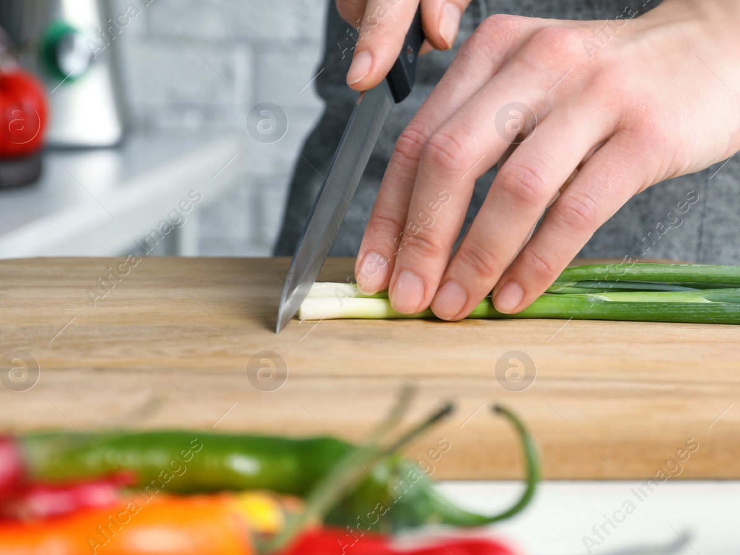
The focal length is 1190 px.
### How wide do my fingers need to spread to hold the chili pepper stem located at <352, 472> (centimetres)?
0.7 cm

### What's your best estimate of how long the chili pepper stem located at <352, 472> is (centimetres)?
About 6.0 cm, I think.

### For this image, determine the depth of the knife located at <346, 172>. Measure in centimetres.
Maybe 44.1 cm.

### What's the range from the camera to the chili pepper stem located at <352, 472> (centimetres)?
30.0 cm from the camera.

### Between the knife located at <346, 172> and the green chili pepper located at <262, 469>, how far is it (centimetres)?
Estimated: 16.3 cm.

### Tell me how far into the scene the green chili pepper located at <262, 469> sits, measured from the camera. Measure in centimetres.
30.3 cm or so.

